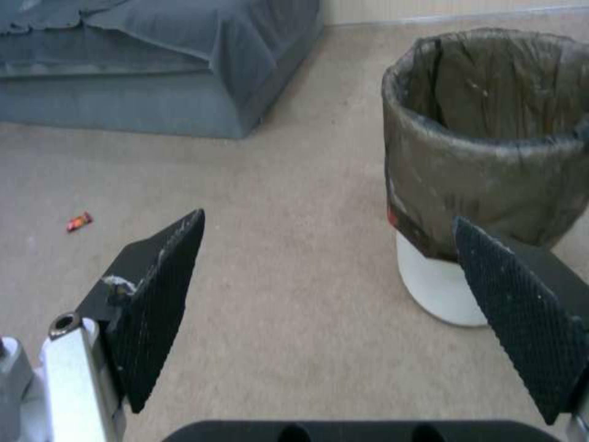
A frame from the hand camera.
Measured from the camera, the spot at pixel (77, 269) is 70 centimetres away.
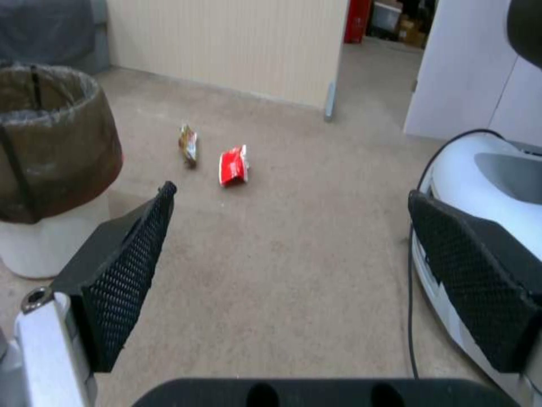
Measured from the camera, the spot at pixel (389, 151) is 120 centimetres away.
